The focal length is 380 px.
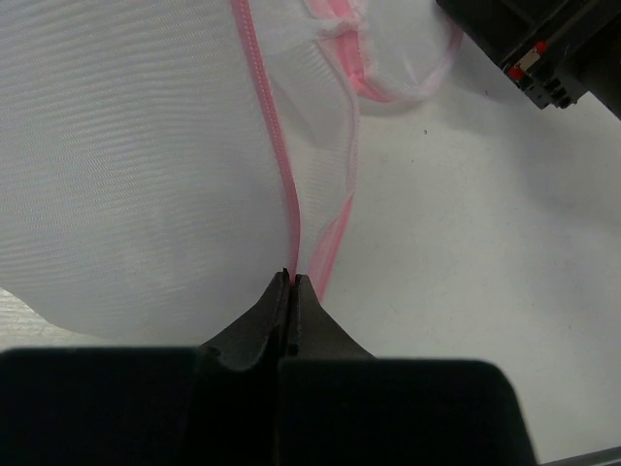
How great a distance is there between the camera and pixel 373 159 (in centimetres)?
25.1

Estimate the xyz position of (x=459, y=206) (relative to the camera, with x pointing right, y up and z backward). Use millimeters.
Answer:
(113, 22, -284)

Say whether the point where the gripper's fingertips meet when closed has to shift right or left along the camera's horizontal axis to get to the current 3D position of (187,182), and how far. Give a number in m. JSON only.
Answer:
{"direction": "left", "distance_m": 0.059}

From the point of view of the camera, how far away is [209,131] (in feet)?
0.660

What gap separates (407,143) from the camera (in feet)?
0.852

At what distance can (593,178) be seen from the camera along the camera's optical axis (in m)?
0.341

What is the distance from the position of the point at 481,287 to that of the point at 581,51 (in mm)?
177

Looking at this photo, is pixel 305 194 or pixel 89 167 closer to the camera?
pixel 89 167

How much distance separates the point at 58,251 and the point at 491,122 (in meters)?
0.297

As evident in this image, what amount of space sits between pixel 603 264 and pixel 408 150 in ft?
0.835

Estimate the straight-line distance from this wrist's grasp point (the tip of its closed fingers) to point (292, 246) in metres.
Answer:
0.078

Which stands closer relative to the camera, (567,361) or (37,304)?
(37,304)

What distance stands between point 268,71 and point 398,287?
0.547 feet

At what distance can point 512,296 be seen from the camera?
0.319 m

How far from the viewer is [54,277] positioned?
7.40 inches

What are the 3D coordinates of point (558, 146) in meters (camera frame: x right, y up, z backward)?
(0.211, 0.076, -0.318)

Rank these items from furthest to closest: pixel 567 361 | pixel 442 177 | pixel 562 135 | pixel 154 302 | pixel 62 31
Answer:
pixel 567 361
pixel 562 135
pixel 442 177
pixel 154 302
pixel 62 31

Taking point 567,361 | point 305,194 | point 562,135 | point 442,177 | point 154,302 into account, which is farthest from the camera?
point 567,361

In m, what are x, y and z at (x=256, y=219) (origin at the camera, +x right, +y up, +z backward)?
(-0.030, 0.009, -0.217)

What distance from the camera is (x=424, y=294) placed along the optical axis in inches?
11.08

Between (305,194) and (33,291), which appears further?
(305,194)

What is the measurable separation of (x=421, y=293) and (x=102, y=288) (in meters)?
0.209

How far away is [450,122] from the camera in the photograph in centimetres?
27.2

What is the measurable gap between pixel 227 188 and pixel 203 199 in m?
0.014

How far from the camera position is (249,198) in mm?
214

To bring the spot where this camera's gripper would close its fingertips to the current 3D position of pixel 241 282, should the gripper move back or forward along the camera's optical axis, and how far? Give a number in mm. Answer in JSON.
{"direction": "forward", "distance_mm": 69}

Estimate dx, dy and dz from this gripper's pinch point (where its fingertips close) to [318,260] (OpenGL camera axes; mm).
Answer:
(12, 2, -92)
